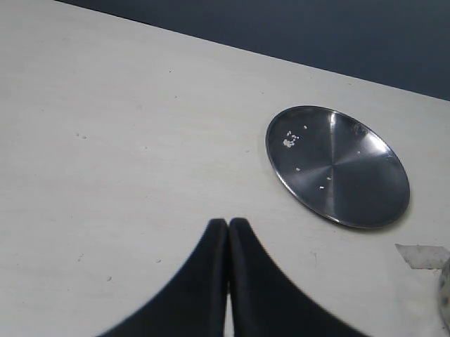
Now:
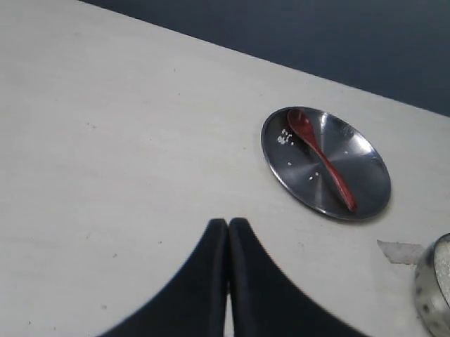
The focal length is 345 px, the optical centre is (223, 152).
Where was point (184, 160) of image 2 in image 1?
[183, 169]
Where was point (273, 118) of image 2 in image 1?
[279, 119]
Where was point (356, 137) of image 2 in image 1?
[369, 136]
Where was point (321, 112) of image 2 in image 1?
[330, 111]
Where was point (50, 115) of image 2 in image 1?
[38, 127]
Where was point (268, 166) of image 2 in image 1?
[274, 171]
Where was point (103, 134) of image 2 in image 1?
[95, 145]
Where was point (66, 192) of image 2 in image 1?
[54, 211]
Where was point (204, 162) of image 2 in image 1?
[204, 170]
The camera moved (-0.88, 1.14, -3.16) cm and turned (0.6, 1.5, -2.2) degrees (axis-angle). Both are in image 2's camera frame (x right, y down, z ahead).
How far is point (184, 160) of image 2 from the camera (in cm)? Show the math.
In image 1: (183, 169)
Lens distortion: small
Without the rotation = (183, 169) rotated by (-0.6, -1.5, 2.2) degrees = (173, 171)
Disparity in x = 173 − 184 = -11 px
Pixels from centre = 173 − 223 = -50 px
Depth = (focal length × move right − pixels from centre × move ahead) / disparity = (345 × (-0.88) − (-50) × (-3.16)) / (-11) = (-303.6 − 158) / (-11) = -461.6 / (-11) = 42.0 cm
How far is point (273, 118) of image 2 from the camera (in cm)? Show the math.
In image 1: (279, 119)
Lens distortion: small
Without the rotation = (279, 119) rotated by (-0.6, -1.5, 2.2) degrees = (271, 125)
Disparity in y = 125 − 118 = 7 px, too small to triangulate
Depth ≈ 50.2 cm
